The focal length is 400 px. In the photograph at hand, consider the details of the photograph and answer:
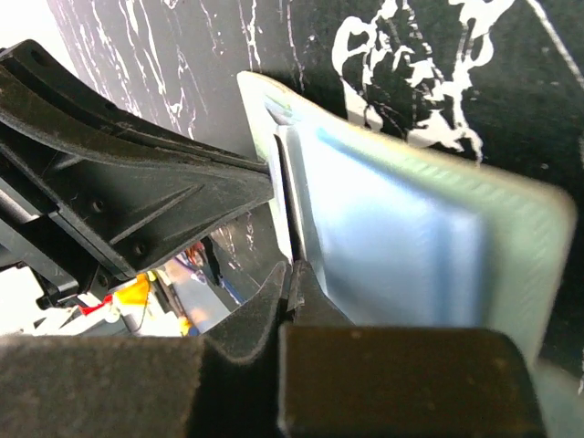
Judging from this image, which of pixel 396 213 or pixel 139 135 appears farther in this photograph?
pixel 139 135

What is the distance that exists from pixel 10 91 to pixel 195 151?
0.230 ft

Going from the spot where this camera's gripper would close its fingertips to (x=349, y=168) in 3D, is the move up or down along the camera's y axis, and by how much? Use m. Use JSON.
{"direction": "up", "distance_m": 0.038}

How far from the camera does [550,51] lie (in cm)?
7.7

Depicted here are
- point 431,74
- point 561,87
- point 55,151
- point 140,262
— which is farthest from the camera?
point 140,262

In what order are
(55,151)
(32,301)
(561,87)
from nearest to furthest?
1. (561,87)
2. (55,151)
3. (32,301)

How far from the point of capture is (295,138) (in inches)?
6.51

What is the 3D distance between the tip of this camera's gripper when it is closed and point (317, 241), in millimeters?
43

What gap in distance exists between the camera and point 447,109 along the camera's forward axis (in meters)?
0.104

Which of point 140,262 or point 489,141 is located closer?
point 489,141

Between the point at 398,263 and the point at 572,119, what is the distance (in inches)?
3.11

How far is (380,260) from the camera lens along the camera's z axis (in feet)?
0.509

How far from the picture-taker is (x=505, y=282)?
0.109 meters

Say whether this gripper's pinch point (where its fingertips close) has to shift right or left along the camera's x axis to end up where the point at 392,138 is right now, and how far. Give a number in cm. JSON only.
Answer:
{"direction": "right", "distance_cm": 3.2}

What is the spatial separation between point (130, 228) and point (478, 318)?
0.146 m

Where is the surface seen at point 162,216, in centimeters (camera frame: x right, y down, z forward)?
(-6.1, -0.1, 19.0)

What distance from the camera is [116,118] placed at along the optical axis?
17.9cm

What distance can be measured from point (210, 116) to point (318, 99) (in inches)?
4.43

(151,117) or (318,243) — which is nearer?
(318,243)

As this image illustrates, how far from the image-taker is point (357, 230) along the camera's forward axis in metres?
0.160

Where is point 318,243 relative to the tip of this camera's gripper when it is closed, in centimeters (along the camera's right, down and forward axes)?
(1.3, -0.7, 4.2)

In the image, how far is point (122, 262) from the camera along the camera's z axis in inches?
7.22

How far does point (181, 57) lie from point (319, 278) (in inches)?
6.03

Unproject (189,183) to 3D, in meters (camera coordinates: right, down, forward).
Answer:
(-0.046, -0.016, 0.181)

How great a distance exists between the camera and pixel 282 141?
17.3 cm

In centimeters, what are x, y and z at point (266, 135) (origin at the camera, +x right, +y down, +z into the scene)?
(-1.1, -3.8, 18.3)

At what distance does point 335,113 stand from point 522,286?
0.273 ft
